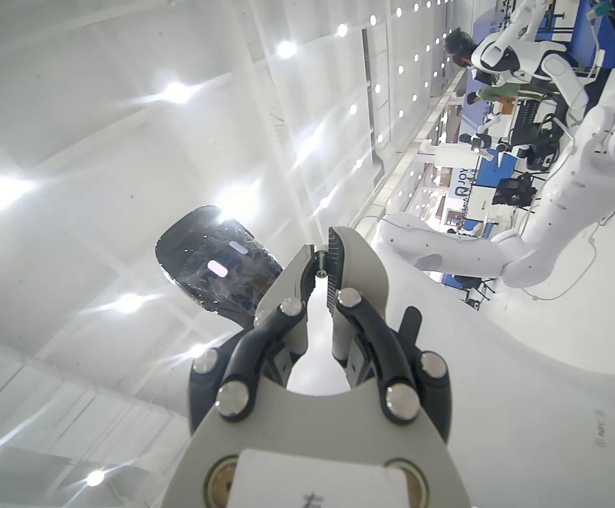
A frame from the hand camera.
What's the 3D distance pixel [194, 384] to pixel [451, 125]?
Straight-line distance, pixel [194, 384] to pixel [451, 125]: 8.16 meters.
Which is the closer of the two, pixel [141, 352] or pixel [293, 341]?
Of pixel [141, 352] and pixel [293, 341], the camera is closer to pixel [293, 341].
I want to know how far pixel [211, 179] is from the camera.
The distance between the lens and pixel [211, 179] is 3.63 meters.
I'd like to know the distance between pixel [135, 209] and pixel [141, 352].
The Euclidean distance from pixel [135, 209] to pixel [141, 352] measures 2.29 meters.
